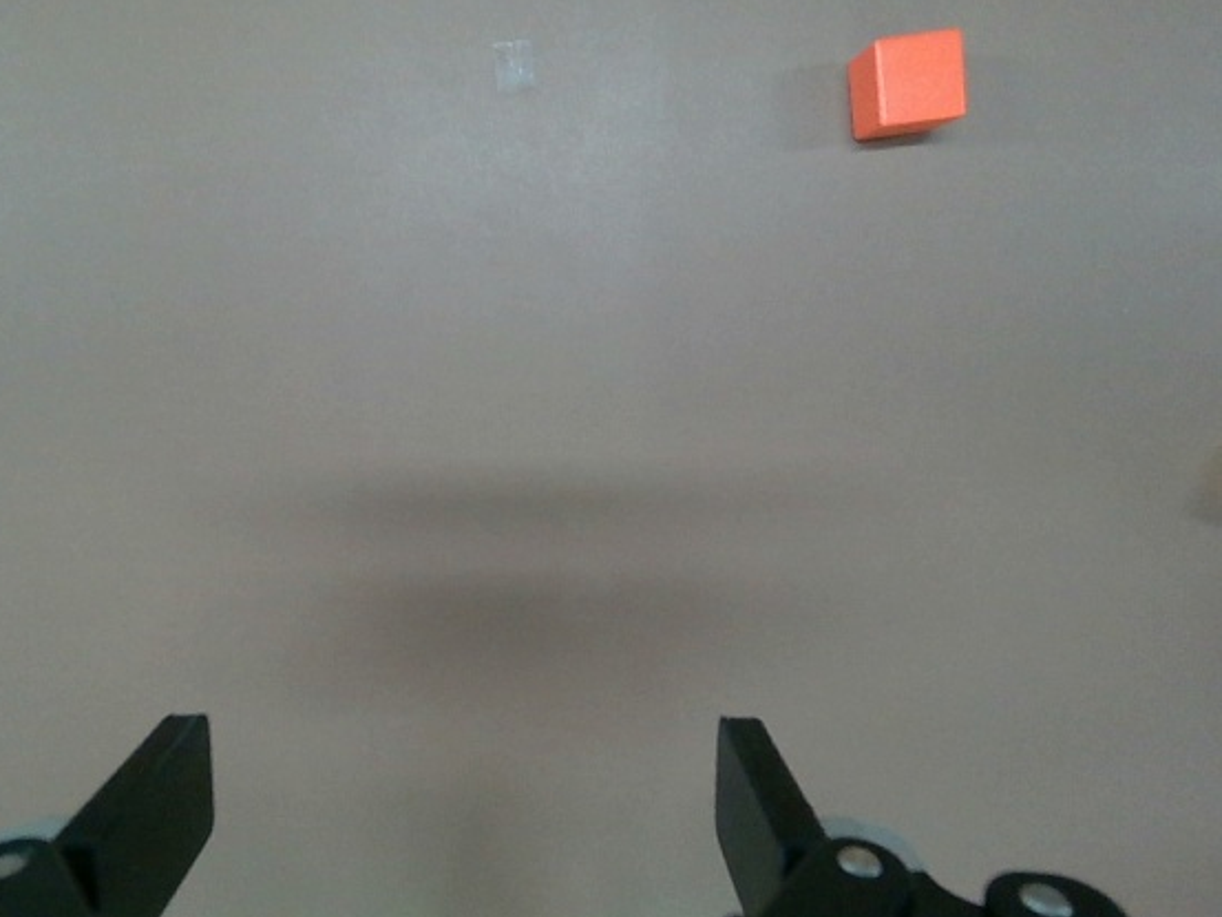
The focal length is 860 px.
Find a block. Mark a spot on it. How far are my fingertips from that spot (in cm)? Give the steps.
Where the fingertips would meet: at (468, 735), depth ≈ 16.4 cm
Block: at (909, 76), depth ≈ 48.7 cm
Ahead = object depth - fingertip depth = 48.7 - 16.4 = 32.3 cm
Right of the fingertips ≈ 23.3 cm
Down from the fingertips ≈ -25.5 cm
Distance = sqrt(ahead^2 + right^2 + down^2) = sqrt(32.3^2 + 23.3^2 + (-25.5)^2) = 47.3 cm
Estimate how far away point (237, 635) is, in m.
0.602
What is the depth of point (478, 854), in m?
0.617
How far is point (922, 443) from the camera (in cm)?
56.1
